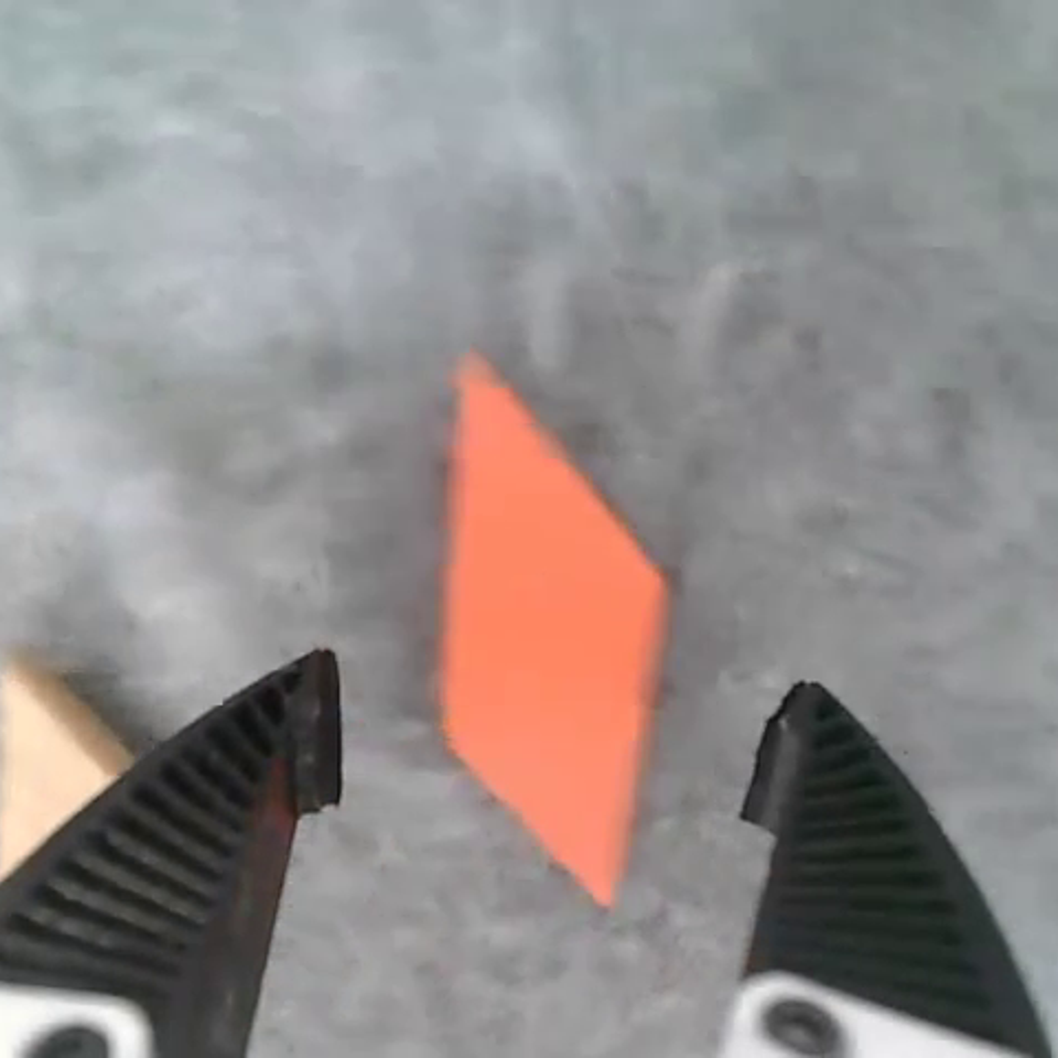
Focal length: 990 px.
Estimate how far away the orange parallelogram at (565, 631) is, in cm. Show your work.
Physical size ~ 3.1 cm
Edges: (439, 623), (665, 638)
Size in pixels = sqrt((665 - 439)**2 + (638 - 623)**2) = 226 px
Depth = focal length * physical size / size in pixels = 990 * 3.1 / 226 = 13.6 cm
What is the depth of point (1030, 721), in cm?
14.1
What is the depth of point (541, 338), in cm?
12.6
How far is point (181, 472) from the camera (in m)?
0.130
